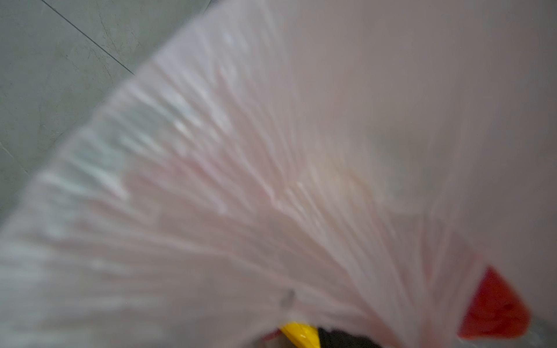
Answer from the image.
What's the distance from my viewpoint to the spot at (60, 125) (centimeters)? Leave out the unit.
30.9

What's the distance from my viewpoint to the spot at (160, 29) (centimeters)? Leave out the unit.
34.8

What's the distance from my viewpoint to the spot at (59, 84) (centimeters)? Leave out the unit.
29.1

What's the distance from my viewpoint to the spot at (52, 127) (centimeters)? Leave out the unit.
30.4

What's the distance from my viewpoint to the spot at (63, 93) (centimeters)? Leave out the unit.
29.8

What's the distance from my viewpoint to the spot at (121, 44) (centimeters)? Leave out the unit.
32.1

